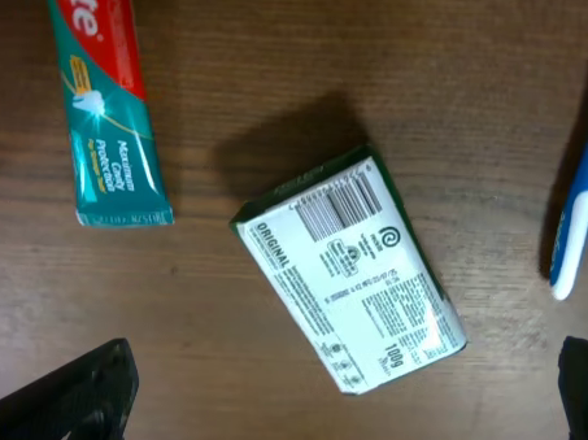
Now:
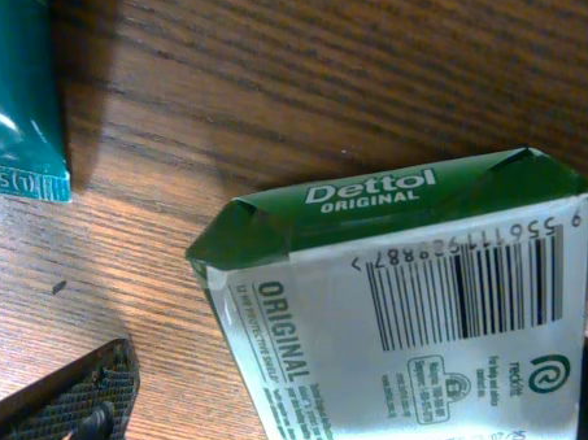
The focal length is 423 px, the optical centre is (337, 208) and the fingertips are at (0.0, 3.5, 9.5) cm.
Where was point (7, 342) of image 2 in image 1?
[153, 308]
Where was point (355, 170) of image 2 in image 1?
[295, 175]
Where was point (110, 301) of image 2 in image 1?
[199, 272]
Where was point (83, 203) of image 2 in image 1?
[179, 223]
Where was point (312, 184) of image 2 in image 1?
[277, 187]
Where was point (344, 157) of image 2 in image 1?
[289, 170]
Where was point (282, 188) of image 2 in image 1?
[265, 192]
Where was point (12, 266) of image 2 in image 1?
[150, 265]
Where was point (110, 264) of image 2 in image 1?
[196, 252]
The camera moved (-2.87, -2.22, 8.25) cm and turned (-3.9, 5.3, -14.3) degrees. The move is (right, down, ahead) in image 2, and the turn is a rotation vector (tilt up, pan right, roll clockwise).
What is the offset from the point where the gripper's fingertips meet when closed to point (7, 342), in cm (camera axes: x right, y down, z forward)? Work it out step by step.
In image 1: (153, 308)
Lens distortion: small
Without the rotation = (153, 308) rotated by (3.9, -5.3, 14.3) degrees = (90, 227)
Disparity in y = 227 - 342 = -115 px
Pixels from centre = 227 - 208 = 19 px
Depth = (focal length × move down - pixels from centre × move ahead) / disparity = (423 × (-2.22) - 19 × 8.25) / (-115) = (-939.06 - 156.75) / (-115) = -1095.81 / (-115) = 9.5 cm
Right of the camera = (x - centre x) × depth / focal length = (7 - 337) × 9.5 / 423 = -7.4 cm
Down from the camera = (y - centre y) × depth / focal length = (342 - 208) × 9.5 / 423 = 3.0 cm
From the fingertips = (right, down, depth) - fingertips = (-7.4, 3.0, 9.5) - (0.0, 3.5, 9.5) = (-7.4, -0.5, 0.0) cm
Between the fingers? no
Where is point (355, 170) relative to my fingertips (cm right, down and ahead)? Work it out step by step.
In image 1: (295, 175)
Lens distortion: small
Without the rotation = (295, 175) rotated by (3.9, -5.3, 14.3) degrees = (268, 131)
Disparity in x = 268 - 355 = -87 px
Pixels from centre = 268 - 337 = -69 px
Depth = (focal length × move right - pixels from centre × move ahead) / disparity = (423 × (-2.87) - (-69) × 8.25) / (-87) = (-1214.01 - (-569.25)) / (-87) = -644.76 / (-87) = 7.4 cm
Right of the camera = (x - centre x) × depth / focal length = (355 - 337) × 7.4 / 423 = 0.3 cm
Down from the camera = (y - centre y) × depth / focal length = (170 - 208) × 7.4 / 423 = -0.7 cm
From the fingertips = (right, down, depth) - fingertips = (0.3, -0.7, 7.4) - (0.0, 3.5, 9.5) = (0.3, -4.2, -2.1) cm
Between the fingers? no
